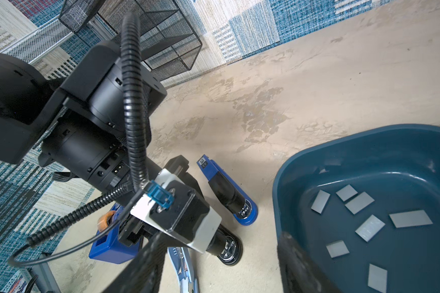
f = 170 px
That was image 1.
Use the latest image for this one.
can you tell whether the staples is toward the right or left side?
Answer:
right
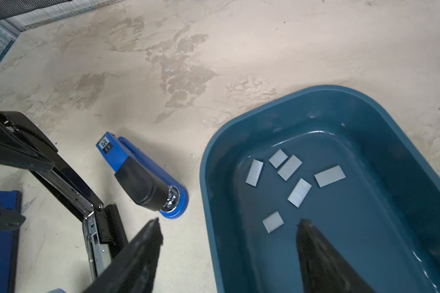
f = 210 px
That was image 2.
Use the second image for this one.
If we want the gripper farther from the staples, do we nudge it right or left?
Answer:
left
